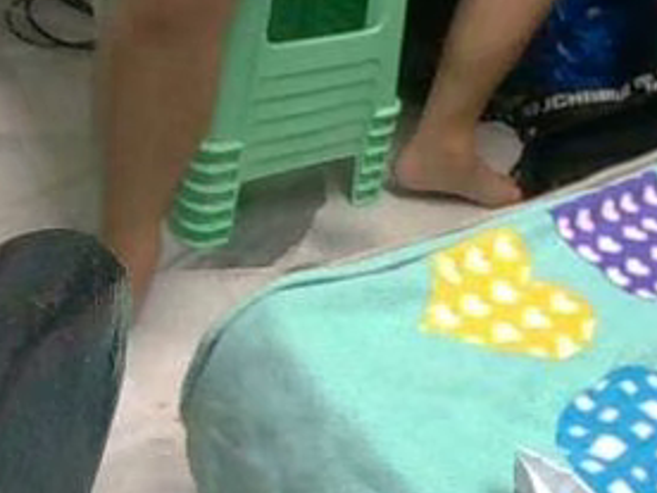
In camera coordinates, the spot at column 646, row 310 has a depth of 66 cm.
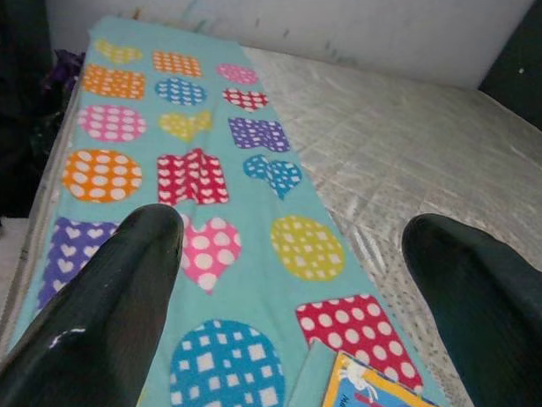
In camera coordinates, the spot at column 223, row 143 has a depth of 73 cm.
